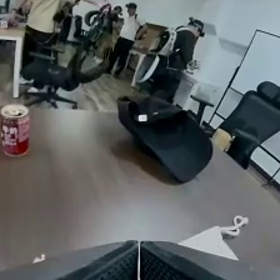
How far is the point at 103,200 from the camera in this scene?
1.027ft

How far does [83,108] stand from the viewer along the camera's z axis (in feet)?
7.512

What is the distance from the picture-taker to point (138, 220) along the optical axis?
0.301m

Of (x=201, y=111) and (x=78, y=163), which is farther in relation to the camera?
(x=201, y=111)

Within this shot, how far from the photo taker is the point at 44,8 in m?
1.678

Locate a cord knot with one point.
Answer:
(239, 225)

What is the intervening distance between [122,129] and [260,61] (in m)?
2.452

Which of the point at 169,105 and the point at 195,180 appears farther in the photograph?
the point at 169,105

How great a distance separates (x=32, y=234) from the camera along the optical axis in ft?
0.717

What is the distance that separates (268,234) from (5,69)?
3.570 meters

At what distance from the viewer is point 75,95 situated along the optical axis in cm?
253.6

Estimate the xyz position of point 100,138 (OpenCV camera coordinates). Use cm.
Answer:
(-10.1, -0.5, 47.6)

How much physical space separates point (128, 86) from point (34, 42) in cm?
210.2

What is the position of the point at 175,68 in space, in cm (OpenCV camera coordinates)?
(45.3, -91.9, 230.7)

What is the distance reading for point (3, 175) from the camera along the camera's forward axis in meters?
0.278

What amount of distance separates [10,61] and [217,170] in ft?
12.465

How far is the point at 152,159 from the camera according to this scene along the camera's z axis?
0.474m
